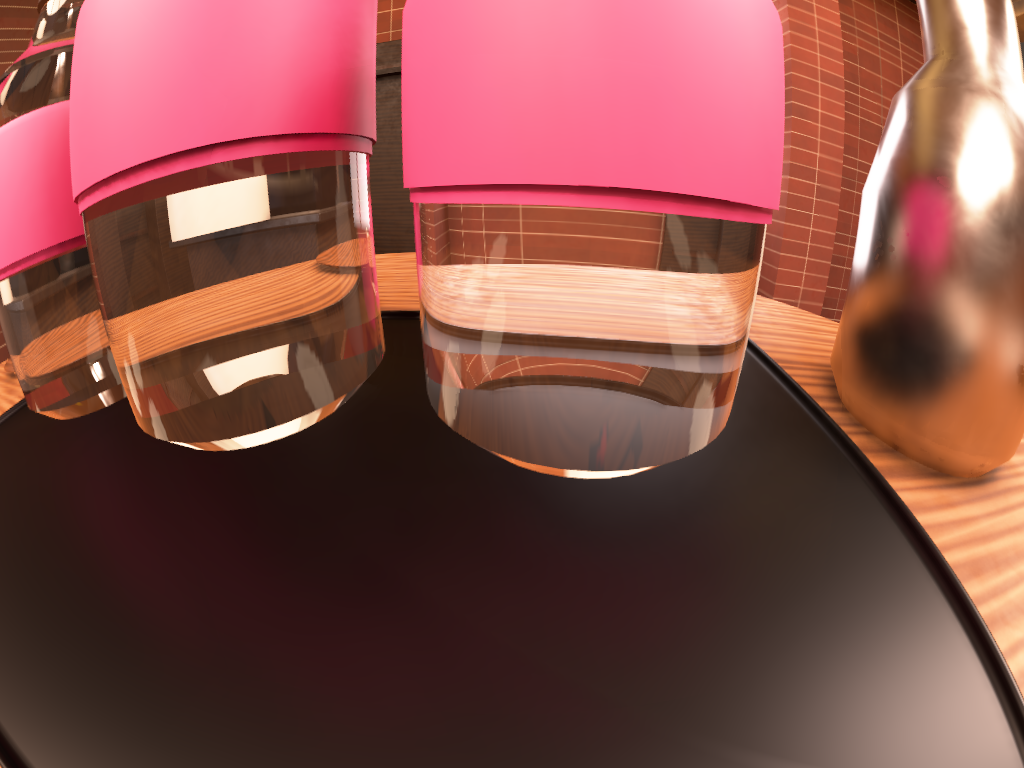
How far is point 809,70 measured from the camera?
1290 millimetres

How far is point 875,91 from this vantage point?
1.62m

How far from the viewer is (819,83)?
4.300 feet

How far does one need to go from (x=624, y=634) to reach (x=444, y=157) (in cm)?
23.2

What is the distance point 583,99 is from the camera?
5.43 inches

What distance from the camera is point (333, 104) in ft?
0.70

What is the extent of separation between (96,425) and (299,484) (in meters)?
0.30

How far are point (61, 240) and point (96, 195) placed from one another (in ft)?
0.62

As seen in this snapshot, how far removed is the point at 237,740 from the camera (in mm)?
98

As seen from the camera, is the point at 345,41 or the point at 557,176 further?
the point at 345,41

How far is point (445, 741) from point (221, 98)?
1.066 feet

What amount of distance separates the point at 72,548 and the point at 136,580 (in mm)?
83

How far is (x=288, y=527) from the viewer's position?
0.691 ft

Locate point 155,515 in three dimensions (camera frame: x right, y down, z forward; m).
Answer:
(-0.239, 0.088, 0.201)

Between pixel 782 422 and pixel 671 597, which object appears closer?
pixel 671 597

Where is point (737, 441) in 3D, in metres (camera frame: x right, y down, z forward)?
(0.172, 0.044, 0.287)

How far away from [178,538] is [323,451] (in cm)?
12.2

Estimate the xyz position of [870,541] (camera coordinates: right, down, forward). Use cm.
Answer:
(22.3, 9.8, 18.1)

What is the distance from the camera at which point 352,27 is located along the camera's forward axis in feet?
0.67

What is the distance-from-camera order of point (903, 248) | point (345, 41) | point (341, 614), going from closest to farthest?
point (341, 614) → point (345, 41) → point (903, 248)

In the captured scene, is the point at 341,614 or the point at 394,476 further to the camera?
the point at 394,476

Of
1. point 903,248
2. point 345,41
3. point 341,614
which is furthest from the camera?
point 903,248

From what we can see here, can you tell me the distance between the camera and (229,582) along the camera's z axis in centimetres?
16.9
